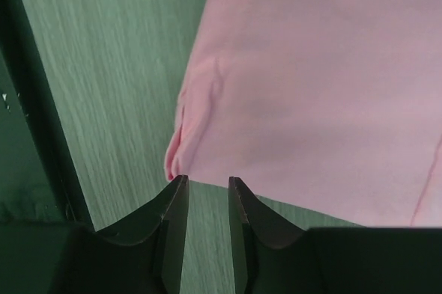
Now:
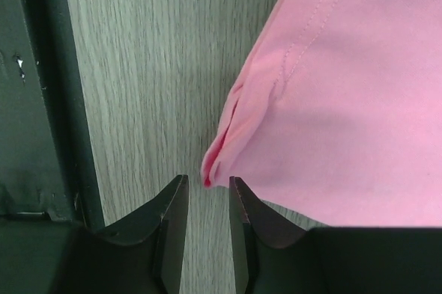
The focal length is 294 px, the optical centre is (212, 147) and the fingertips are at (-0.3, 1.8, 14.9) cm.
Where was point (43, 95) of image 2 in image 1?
[26, 121]
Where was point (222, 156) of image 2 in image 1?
[180, 152]
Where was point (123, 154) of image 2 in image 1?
[100, 163]
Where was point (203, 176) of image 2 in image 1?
[166, 172]
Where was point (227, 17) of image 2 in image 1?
[165, 36]
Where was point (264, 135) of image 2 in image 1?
[213, 129]
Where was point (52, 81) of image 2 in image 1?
[32, 108]
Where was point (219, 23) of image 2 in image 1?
[159, 42]
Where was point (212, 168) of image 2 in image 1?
[172, 164]
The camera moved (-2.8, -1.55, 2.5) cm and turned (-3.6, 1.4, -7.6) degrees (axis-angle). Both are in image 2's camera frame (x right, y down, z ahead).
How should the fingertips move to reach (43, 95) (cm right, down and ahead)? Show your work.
In image 1: (26, 121)
Lens distortion: small
Corrected for the turn = (26, 121) rotated by (3.6, -1.4, 7.6) degrees = (20, 76)
Parallax in x = 20 - 43 = -23 px
Pixels from centre = 20 - 212 = -192 px
Depth = (focal length × move right - pixels from centre × move ahead) / parallax = (294 × (-2.8) - (-192) × 2.5) / (-23) = (-823.2 - (-480)) / (-23) = -343.2 / (-23) = 14.9 cm
Right of the camera = (x - centre x) × depth / focal length = (43 - 212) × 14.9 / 294 = -8.6 cm
Down from the camera = (y - centre y) × depth / focal length = (95 - 147) × 14.9 / 294 = -2.6 cm
Offset = (right, down, depth) - fingertips = (-8.6, -2.6, 14.9) - (-0.3, 1.8, 14.9) = (-8.3, -4.4, 0.0) cm
Would the fingertips close on that exact spot? no
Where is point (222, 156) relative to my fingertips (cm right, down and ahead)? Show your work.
In image 1: (180, 152)
Lens distortion: small
Corrected for the turn = (180, 152) rotated by (3.6, -1.4, 7.6) degrees = (174, 129)
Parallax in x = 174 - 222 = -48 px
Pixels from centre = 174 - 212 = -38 px
Depth = (focal length × move right - pixels from centre × move ahead) / parallax = (294 × (-2.8) - (-38) × 2.5) / (-48) = (-823.2 - (-95)) / (-48) = -728.2 / (-48) = 15.2 cm
Right of the camera = (x - centre x) × depth / focal length = (222 - 212) × 15.2 / 294 = 0.5 cm
Down from the camera = (y - centre y) × depth / focal length = (156 - 147) × 15.2 / 294 = 0.5 cm
Offset = (right, down, depth) - fingertips = (0.5, 0.5, 15.2) - (-0.3, 1.8, 14.9) = (0.8, -1.3, 0.3) cm
Would the fingertips close on that exact spot? maybe
